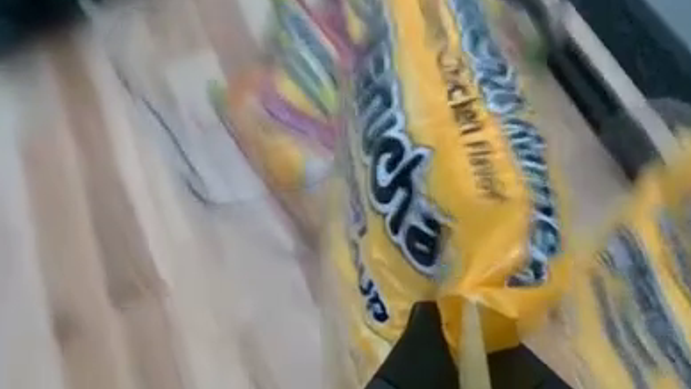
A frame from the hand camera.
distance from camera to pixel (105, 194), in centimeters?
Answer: 45.1 centimeters
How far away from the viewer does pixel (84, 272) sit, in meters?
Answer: 0.424 meters
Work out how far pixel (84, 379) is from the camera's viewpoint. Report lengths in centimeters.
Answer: 38.7 centimeters
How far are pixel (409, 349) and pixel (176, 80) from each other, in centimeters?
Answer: 44.9 centimeters
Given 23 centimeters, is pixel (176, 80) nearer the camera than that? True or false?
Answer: False
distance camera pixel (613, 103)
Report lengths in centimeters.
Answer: 39.4 centimeters
